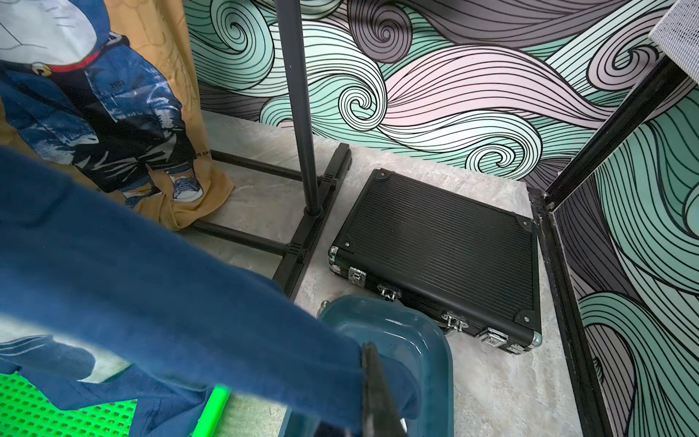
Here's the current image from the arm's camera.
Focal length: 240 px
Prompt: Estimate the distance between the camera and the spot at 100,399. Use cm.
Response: 24.6 cm

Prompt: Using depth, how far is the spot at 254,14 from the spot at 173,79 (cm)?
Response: 23.1 cm

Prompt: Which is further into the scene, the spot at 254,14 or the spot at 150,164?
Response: The spot at 254,14

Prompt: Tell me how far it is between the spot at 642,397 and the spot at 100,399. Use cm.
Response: 62.9 cm

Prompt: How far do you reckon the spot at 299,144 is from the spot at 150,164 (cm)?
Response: 30.3 cm

